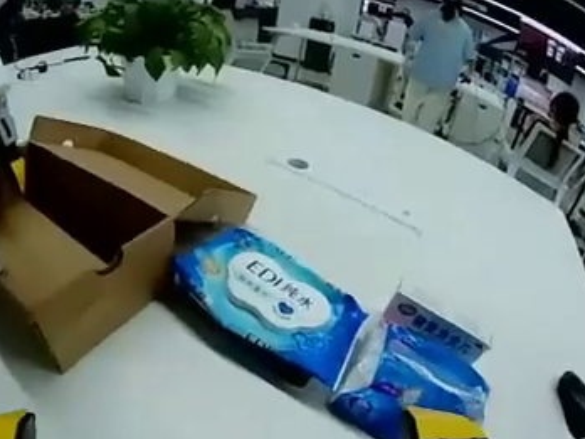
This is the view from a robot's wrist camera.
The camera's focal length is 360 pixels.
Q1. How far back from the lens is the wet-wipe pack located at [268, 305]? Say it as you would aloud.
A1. thirty-one centimetres

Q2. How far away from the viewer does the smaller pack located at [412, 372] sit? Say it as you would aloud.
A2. twenty-seven centimetres

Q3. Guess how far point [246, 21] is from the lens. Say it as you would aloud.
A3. five hundred nine centimetres

